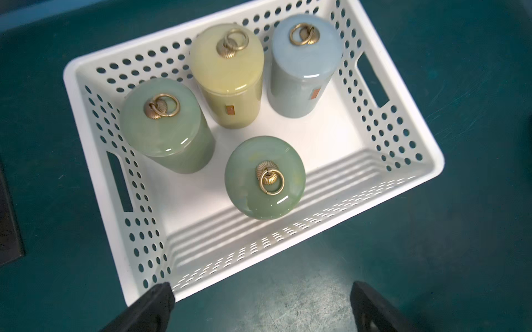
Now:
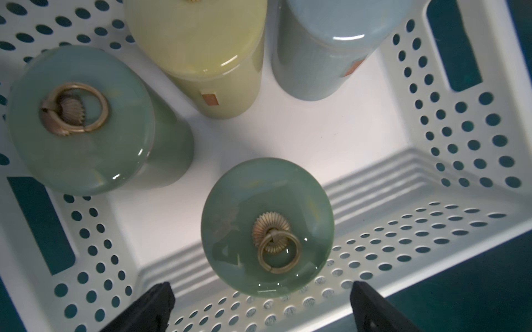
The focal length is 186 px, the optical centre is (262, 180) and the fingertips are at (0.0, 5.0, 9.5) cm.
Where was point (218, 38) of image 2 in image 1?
[236, 76]
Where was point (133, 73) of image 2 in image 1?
[192, 92]
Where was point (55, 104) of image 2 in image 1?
[155, 102]
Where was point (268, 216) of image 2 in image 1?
[266, 163]
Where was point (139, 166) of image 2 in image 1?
[189, 142]
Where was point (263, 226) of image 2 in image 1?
[263, 168]
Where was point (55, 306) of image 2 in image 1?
[125, 230]
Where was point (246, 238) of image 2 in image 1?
[252, 177]
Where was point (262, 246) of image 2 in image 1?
[262, 178]
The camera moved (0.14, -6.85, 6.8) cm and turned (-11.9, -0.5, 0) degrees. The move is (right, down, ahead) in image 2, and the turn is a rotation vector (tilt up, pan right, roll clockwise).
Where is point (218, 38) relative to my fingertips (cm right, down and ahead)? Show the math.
Same point in image 1: (236, 76)
Lens distortion: small, but non-square pixels can throw off triangulation
Depth by eye: about 9.8 cm
Right of the camera: about -2.3 cm
Down from the camera: about -7.0 cm
From the fingertips = (right, down, depth) - fingertips = (-2.3, -7.0, 9.8) - (0.0, 5.0, 9.5) = (-2.3, -12.0, 0.3) cm
Is that point where the fingertips would close? no
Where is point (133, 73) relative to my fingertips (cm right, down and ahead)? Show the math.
Same point in image 1: (192, 92)
Lens distortion: small
With the camera's turn undone = (192, 92) rotated by (11.9, 0.5, 0) degrees = (185, 39)
Shift in x = 185 - 133 = 52 px
Pixels from centre = 185 - 262 = -77 px
Depth = (focal length * move right - pixels from centre * move ahead) / shift = (186 * 0.14 - (-77) * 6.8) / 52 = (26.04 - (-523.6)) / 52 = 549.64 / 52 = 10.6 cm
Right of the camera: about -7.3 cm
Down from the camera: about -5.7 cm
From the fingertips = (right, down, depth) - fingertips = (-7.3, -5.7, 10.6) - (0.0, 5.0, 9.5) = (-7.3, -10.7, 1.1) cm
Is that point where the fingertips would close? no
